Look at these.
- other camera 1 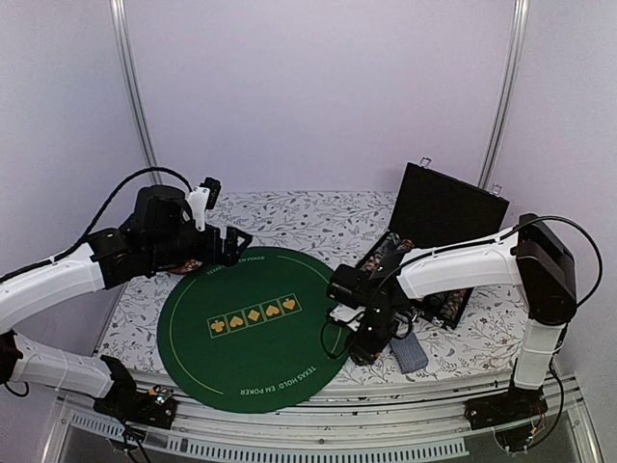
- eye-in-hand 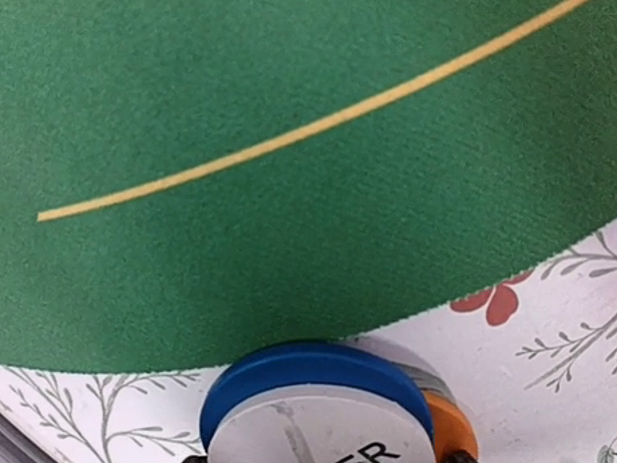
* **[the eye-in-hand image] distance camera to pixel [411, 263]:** 7.4 cm
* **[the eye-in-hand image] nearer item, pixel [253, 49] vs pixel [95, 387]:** pixel [253, 49]
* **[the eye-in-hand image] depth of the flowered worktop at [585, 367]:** 8.3 cm
